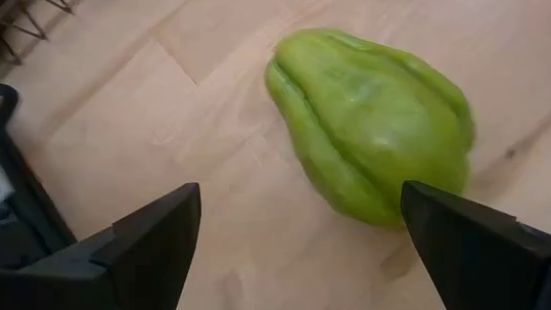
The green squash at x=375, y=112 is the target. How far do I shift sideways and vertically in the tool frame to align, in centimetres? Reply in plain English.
It's 3.4 cm to the right and 2.0 cm up in the gripper's frame.

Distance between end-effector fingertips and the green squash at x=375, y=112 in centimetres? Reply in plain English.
5.4 cm, roughly.

